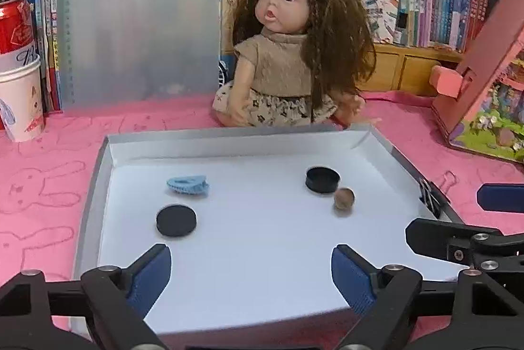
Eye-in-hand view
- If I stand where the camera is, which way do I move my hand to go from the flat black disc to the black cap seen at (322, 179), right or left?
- Right.
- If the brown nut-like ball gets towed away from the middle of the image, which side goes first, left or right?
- Right.
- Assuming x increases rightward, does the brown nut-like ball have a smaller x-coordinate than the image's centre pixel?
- No.
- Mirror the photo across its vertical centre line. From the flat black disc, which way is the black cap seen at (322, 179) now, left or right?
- Left.
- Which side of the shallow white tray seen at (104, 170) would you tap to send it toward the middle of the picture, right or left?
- Left.
